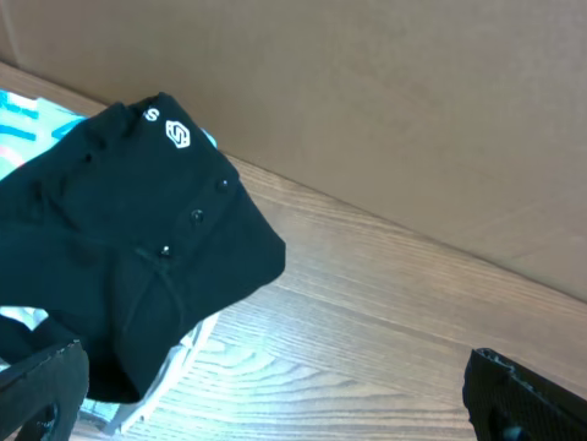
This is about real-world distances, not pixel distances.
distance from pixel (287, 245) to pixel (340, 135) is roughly 17.1 cm
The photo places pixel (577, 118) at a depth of 40.3 cm.
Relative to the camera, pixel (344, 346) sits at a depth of 54.2 cm.
